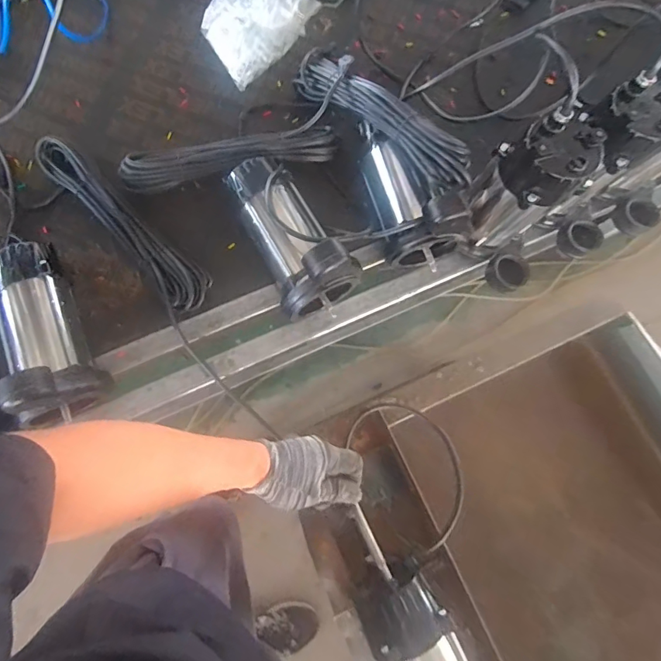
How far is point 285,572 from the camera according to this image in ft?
4.368

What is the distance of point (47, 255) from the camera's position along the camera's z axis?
1.917 feet

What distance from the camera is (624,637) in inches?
34.12

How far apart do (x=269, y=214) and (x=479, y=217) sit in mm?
296

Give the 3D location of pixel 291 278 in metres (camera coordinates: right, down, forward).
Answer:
(-0.054, -0.073, 0.603)

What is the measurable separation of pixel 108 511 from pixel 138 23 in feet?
2.729

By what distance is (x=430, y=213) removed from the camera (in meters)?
0.582

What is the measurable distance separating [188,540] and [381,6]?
948 mm

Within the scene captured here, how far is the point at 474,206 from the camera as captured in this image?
0.666 m

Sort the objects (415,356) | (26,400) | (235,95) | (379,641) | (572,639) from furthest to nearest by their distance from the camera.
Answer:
(415,356) → (572,639) → (235,95) → (379,641) → (26,400)

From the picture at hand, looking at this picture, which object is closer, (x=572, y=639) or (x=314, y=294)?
(x=314, y=294)

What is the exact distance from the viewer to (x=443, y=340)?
4.966 feet

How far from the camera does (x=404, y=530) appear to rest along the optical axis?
2.141 feet

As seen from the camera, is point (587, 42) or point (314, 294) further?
point (587, 42)

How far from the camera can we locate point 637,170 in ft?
2.419

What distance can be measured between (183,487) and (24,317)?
0.322 m

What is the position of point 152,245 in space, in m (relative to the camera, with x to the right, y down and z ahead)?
(-0.265, -0.127, 0.636)

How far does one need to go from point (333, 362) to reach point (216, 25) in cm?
101.3

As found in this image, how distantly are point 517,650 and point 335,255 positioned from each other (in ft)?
2.363

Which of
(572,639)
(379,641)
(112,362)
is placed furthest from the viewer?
(572,639)

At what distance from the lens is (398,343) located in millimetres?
1515

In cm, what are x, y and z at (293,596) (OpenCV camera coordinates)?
(-11.0, 69.5, 132.5)

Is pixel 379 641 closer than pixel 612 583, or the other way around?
pixel 379 641
